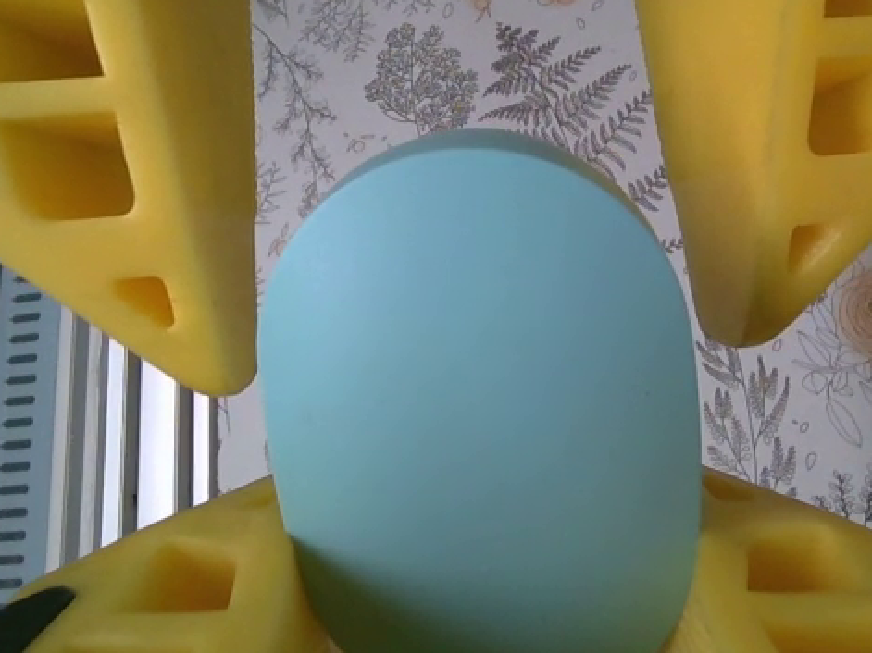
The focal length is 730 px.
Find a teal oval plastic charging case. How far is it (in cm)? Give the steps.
Pixel: (478, 352)
Edge pixels: (265, 400), (697, 400)
Size in the image = 697 - 265 = 432 px
Physical size ≈ 3.8 cm
Distance = focal length × physical size / size in the image = 730 × 3.8 / 432 = 6.4 cm
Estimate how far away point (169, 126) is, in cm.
6.6
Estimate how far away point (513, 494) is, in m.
0.06
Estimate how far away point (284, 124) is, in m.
0.38
